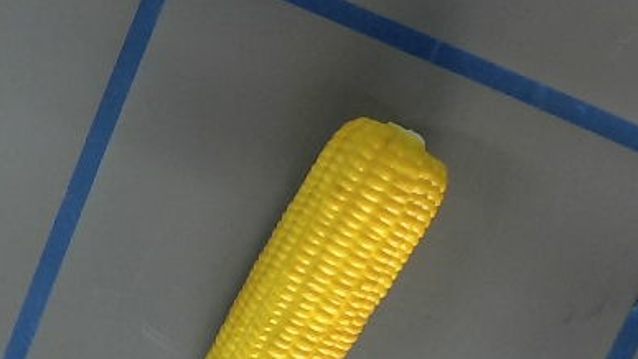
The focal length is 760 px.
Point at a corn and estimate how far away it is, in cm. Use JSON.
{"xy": [363, 208], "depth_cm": 27.3}
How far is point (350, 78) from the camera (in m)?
0.316
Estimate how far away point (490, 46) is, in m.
0.310
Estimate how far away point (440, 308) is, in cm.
32.2
